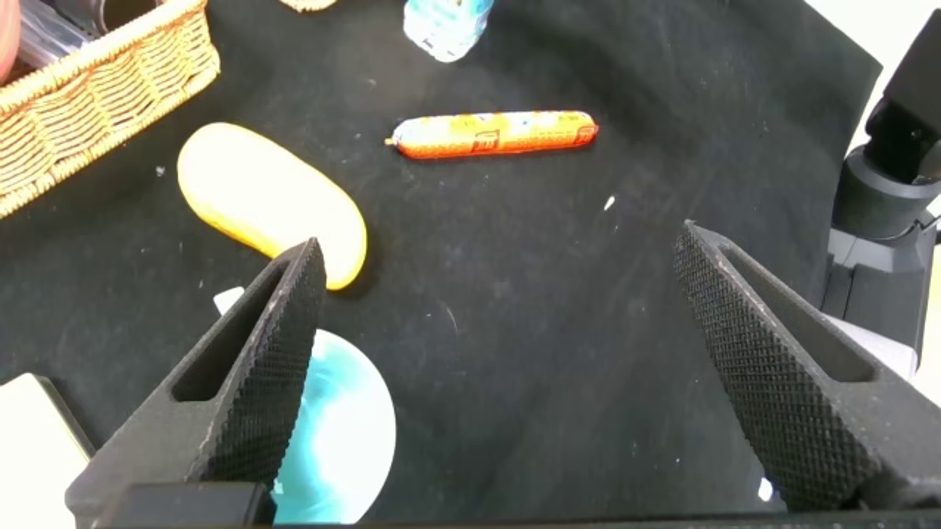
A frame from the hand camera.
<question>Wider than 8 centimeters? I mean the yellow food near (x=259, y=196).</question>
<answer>no</answer>
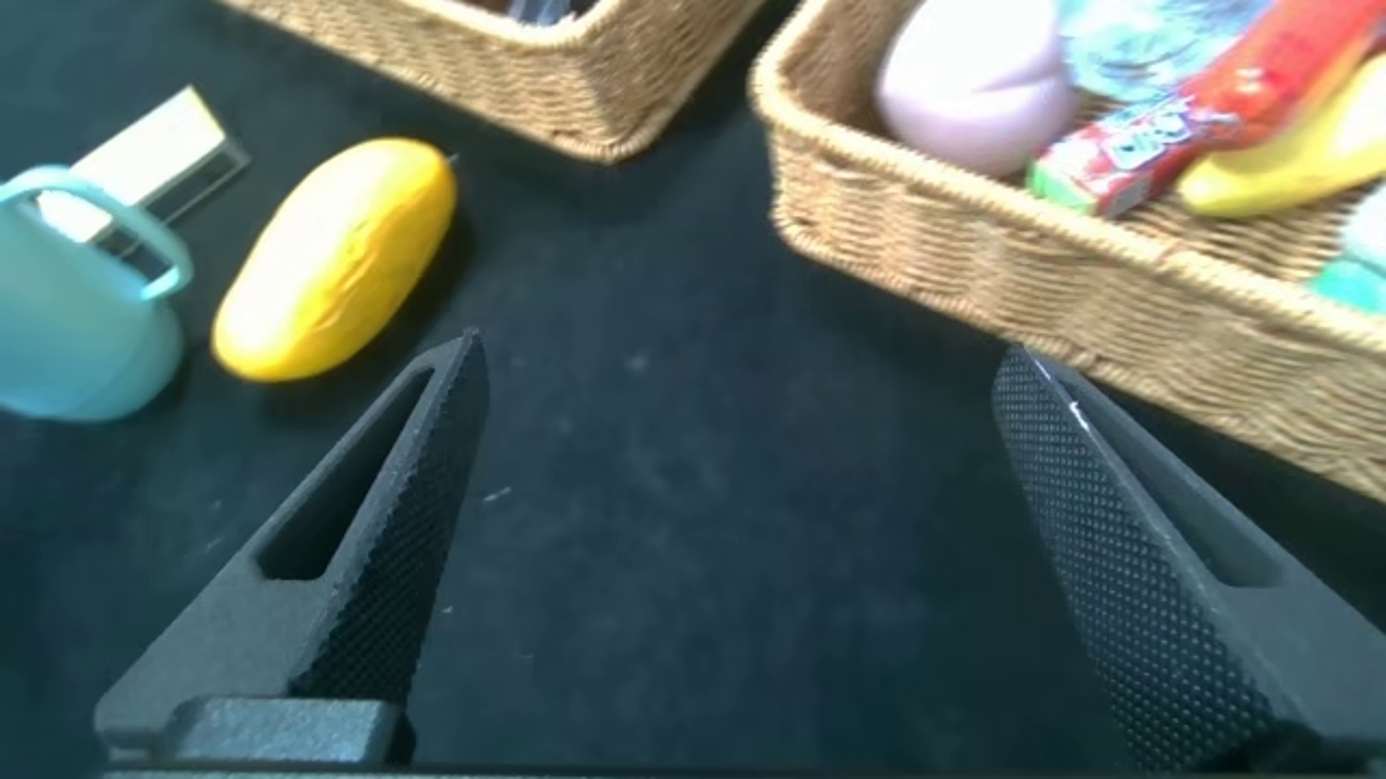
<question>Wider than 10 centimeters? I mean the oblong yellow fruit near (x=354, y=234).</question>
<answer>no</answer>
